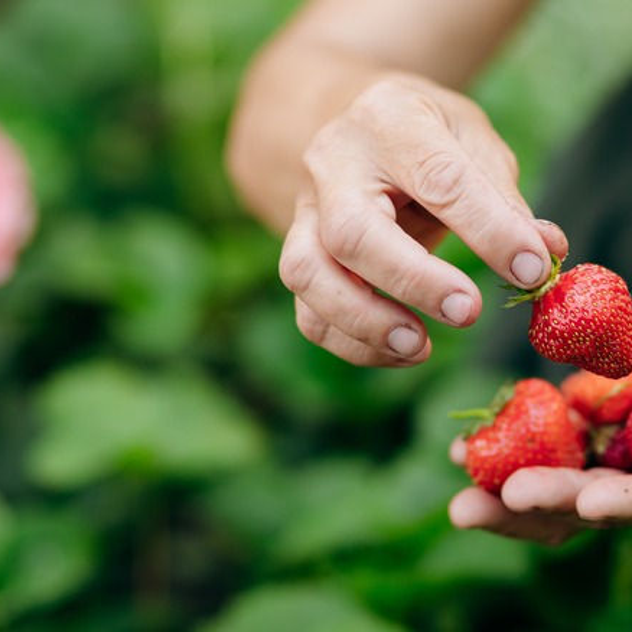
depth of the strawberry with green calyx at (523, 433)
(a) 294 millimetres (b) 596 millimetres
=> b
I'm curious how wide the strawberry with green calyx at (523, 433) is.
(a) 40 millimetres (b) 148 millimetres (c) 77 millimetres
=> a
Give me the range from the camera to the strawberry at (585, 321).
(a) 150 millimetres (b) 287 millimetres (c) 550 millimetres (d) 1053 millimetres
=> c
